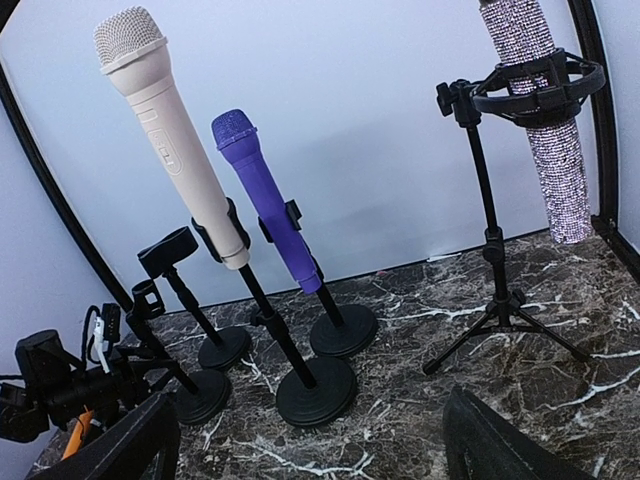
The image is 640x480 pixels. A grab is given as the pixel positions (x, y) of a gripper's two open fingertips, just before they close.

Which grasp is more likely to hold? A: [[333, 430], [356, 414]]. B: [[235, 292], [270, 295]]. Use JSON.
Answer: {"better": "B", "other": "misses"}

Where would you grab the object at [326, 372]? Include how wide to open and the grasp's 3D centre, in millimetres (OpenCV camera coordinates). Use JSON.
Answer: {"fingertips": [[243, 299], [270, 282]], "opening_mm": 33, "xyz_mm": [-57, 54, 358]}

